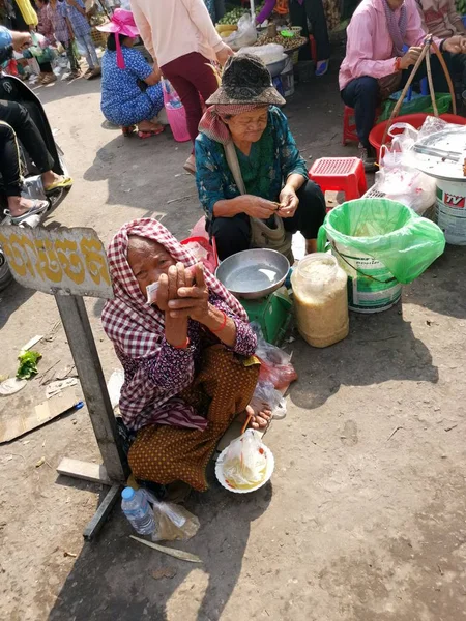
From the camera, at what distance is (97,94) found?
8.46m

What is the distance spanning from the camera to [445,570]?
200cm

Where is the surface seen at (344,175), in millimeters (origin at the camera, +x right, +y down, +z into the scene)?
(771, -936, 3781)

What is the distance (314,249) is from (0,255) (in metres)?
2.41

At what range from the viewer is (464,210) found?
3.38 m

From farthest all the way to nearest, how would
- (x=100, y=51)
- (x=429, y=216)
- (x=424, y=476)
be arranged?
(x=100, y=51), (x=429, y=216), (x=424, y=476)

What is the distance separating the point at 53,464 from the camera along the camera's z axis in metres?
2.71

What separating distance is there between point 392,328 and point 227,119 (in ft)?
4.83

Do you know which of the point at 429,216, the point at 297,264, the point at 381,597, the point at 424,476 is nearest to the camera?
the point at 381,597

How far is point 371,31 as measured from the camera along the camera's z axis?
13.9 ft

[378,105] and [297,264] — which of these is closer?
[297,264]

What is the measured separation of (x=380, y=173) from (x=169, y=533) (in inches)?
104

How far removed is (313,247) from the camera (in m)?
3.52

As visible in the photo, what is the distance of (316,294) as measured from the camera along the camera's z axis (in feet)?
9.56

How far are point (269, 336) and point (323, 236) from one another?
729 millimetres

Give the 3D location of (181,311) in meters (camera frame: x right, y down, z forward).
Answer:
(-0.18, 0.00, 1.96)

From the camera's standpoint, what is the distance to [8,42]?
15.6ft

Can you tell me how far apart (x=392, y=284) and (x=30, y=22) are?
8.97 metres

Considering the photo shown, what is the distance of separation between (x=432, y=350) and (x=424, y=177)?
1.24 meters

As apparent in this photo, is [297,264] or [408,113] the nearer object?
[297,264]

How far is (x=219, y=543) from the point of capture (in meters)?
2.22

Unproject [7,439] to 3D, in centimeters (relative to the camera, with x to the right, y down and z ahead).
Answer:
(-119, 68, 288)
